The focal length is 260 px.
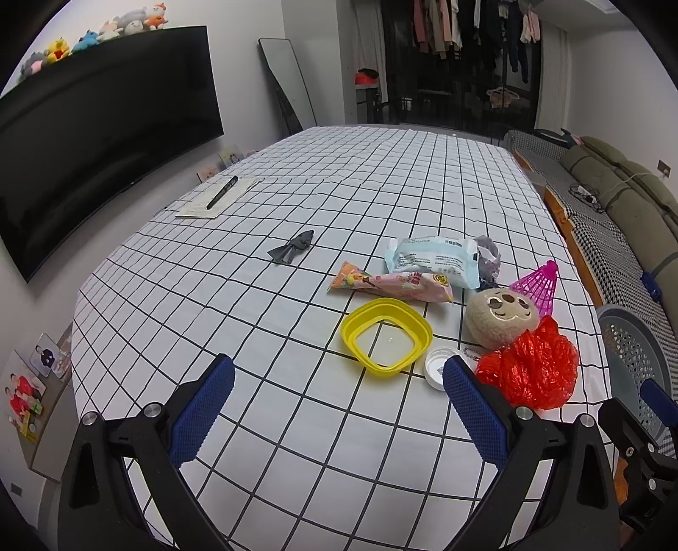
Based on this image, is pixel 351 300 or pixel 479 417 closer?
pixel 479 417

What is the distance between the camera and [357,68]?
2.48m

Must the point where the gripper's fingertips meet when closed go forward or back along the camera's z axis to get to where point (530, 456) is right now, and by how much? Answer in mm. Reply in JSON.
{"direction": "back", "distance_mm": 87}

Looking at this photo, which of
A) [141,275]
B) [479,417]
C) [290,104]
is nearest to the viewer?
[479,417]

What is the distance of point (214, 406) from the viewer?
0.284 ft

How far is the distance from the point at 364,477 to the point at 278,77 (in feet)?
8.73

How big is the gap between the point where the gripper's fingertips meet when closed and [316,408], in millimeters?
91

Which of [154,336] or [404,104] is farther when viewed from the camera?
[404,104]

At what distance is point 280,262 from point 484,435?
29.9 cm

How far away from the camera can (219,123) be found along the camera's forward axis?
4.258ft

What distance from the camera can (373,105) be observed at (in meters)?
2.68

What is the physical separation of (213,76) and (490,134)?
3389mm

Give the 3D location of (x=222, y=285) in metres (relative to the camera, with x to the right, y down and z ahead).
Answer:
(-0.146, 0.001, 0.303)

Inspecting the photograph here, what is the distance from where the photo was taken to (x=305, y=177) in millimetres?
530

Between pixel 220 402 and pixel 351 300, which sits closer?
pixel 220 402

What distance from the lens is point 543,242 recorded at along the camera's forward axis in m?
0.33

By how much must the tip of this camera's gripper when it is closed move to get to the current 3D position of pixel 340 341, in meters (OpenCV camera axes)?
(0.001, 0.018, 0.105)

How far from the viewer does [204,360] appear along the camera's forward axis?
8.89 inches

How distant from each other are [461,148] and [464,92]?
2993mm

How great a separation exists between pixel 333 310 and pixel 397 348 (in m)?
0.08

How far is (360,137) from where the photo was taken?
2.608 ft

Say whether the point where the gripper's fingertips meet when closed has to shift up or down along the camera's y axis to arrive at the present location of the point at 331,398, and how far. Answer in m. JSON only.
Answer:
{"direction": "down", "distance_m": 0.058}

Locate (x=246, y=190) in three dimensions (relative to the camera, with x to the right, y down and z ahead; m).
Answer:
(-0.199, -0.201, 0.511)

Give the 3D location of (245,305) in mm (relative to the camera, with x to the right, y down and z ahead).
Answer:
(-104, 24, 276)

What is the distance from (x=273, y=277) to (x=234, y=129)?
1.79 meters

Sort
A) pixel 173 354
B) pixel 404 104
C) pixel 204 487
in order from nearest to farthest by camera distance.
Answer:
pixel 204 487, pixel 173 354, pixel 404 104

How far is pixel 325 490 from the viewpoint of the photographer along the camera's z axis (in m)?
0.14
